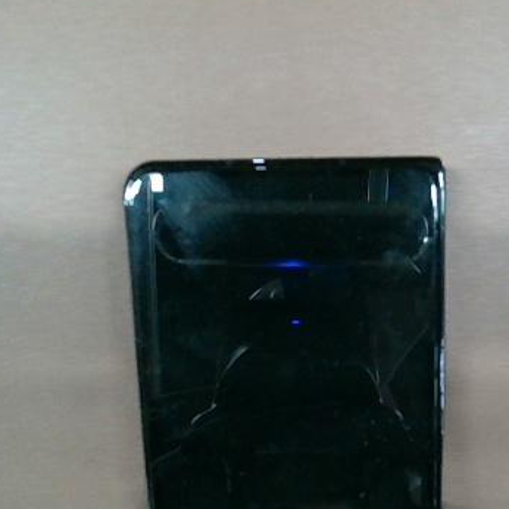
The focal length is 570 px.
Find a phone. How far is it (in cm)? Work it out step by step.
Pixel: (290, 275)
Endpoints: (141, 411), (442, 409)
Size in the image = sqrt((442 - 141)^2 + (411 - 409)^2) = 301 px
Real size ≈ 7.0 cm
Depth = focal length * real size / size in the image = 570 * 7.0 / 301 = 13.3 cm
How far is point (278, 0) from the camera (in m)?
0.127
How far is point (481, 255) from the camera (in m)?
0.141
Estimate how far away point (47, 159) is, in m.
0.128
